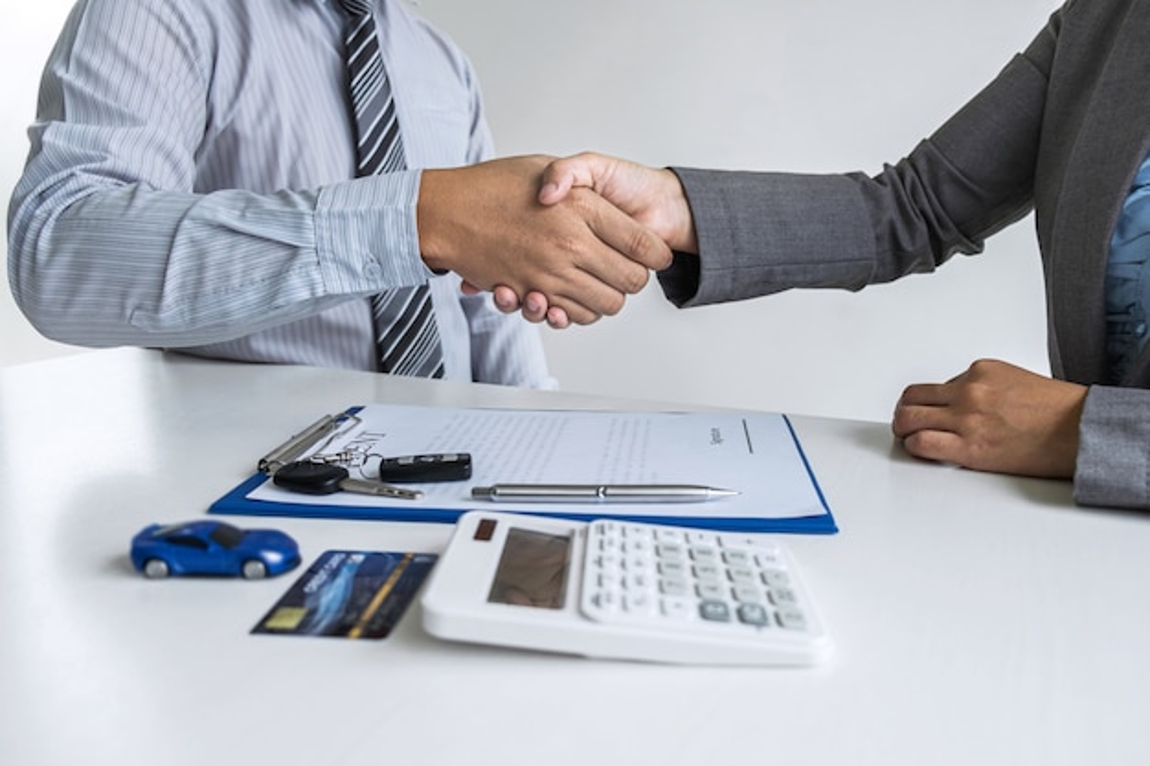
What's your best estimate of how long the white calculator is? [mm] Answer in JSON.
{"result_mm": 164}
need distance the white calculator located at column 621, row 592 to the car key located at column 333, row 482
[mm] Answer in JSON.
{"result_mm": 213}
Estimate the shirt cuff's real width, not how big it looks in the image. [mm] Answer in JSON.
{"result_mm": 67}
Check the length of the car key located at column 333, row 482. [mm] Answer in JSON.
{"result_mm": 78}
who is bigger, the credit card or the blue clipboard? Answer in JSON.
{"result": "blue clipboard"}
